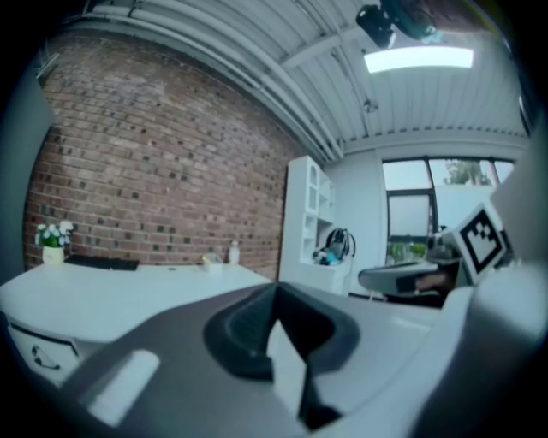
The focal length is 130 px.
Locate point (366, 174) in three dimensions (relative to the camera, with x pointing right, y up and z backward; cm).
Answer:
(159.2, 79.8, -191.7)

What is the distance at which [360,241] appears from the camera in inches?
72.04

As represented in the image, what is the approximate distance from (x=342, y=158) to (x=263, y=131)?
1.745 meters

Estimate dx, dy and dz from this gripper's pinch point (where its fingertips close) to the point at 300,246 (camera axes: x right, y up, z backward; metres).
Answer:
(0.244, -0.210, -1.110)

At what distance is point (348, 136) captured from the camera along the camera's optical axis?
1.982m

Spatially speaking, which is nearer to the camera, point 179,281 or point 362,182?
point 179,281

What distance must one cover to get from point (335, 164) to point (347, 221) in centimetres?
112.7

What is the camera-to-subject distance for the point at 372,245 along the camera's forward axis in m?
1.718

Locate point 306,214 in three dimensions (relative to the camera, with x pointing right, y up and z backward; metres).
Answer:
(0.328, 0.055, -1.293)

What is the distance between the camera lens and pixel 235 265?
0.910 meters

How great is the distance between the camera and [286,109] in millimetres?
1321

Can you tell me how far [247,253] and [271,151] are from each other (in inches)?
43.27

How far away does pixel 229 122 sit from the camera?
3.062ft

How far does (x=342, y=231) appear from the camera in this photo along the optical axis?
142.3 centimetres

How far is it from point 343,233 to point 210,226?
138.9 cm

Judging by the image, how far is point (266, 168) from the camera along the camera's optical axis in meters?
1.278

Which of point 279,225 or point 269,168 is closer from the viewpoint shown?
point 269,168

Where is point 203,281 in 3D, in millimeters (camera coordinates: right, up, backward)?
(-362, -312, -571)

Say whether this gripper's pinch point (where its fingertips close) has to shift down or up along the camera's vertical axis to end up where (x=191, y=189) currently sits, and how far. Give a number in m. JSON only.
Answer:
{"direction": "up", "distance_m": 0.256}

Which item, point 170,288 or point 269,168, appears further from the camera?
point 269,168

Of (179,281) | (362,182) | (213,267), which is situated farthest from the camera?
(362,182)

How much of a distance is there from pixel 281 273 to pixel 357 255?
134.2 cm

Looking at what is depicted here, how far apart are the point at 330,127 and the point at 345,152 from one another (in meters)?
0.569

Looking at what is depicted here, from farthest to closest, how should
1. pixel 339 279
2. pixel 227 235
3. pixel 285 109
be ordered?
1. pixel 285 109
2. pixel 339 279
3. pixel 227 235

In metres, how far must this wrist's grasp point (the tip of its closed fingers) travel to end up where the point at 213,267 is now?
0.710

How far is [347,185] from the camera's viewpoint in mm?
2088

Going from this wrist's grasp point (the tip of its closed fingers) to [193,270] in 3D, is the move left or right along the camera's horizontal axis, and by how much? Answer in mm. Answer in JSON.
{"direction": "left", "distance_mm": 493}
